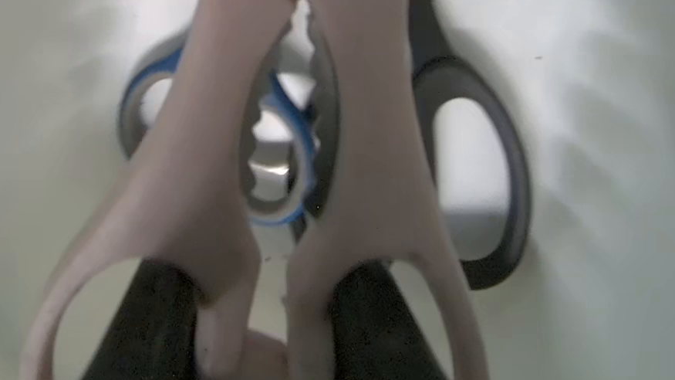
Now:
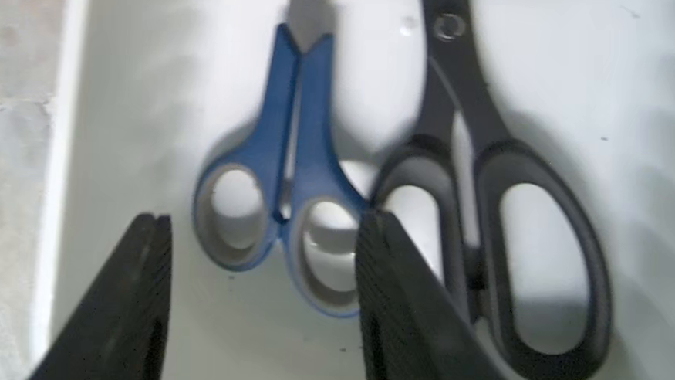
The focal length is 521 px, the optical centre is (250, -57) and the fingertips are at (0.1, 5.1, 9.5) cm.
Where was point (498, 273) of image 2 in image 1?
[429, 179]
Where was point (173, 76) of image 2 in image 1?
out of view
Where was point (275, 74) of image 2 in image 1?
out of view
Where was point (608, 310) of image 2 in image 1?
[526, 218]
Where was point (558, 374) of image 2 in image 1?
[473, 278]
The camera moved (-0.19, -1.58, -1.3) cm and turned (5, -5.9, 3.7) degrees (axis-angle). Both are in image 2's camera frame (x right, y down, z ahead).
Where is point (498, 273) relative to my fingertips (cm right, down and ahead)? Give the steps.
Match in image 1: (429, 179)
Lens distortion: small, but non-square pixels can throw off triangulation
Depth by eye ≈ 15.2 cm
Right of the camera ≈ 7.2 cm
Down from the camera ≈ 9.0 cm
From the fingertips = (right, down, depth) - fingertips = (7.2, 9.0, 15.2) - (0.1, 5.1, 9.5) = (7.1, 3.9, 5.7) cm
Is that point where the fingertips would close? no
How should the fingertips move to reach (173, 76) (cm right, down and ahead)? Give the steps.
Match in image 1: out of view, so can't triangulate
Depth by eye ≈ 17.6 cm
Right of the camera ≈ -2.6 cm
Down from the camera ≈ 4.2 cm
From the fingertips = (right, down, depth) - fingertips = (-2.6, 4.2, 17.6) - (0.1, 5.1, 9.5) = (-2.7, -0.9, 8.1) cm
Is that point where the fingertips would close? no
